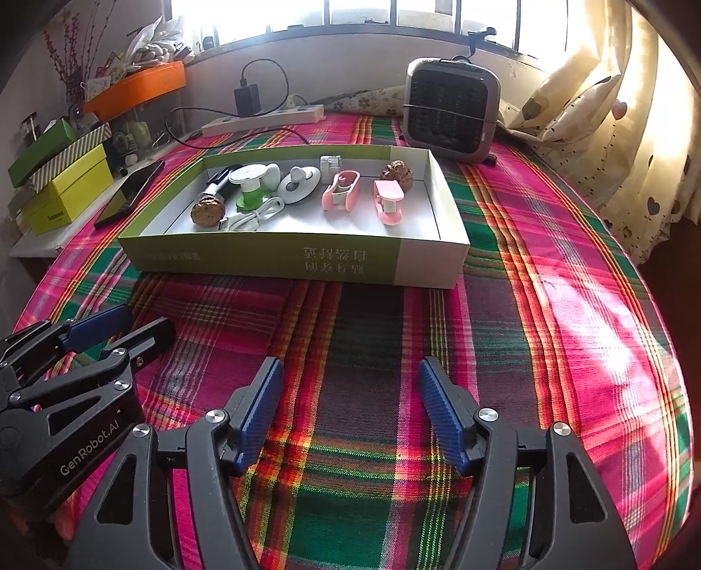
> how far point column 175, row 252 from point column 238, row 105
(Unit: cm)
Best guess: 44.8 centimeters.
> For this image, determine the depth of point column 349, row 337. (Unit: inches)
Close to 5.4 inches.
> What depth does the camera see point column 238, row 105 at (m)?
Looks like 0.407 meters.
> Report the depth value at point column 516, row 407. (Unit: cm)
It's about 10.5 centimeters away.
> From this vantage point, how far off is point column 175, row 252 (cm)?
Estimated at 15.0 centimeters.
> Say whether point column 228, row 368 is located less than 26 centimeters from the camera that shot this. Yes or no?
Yes.
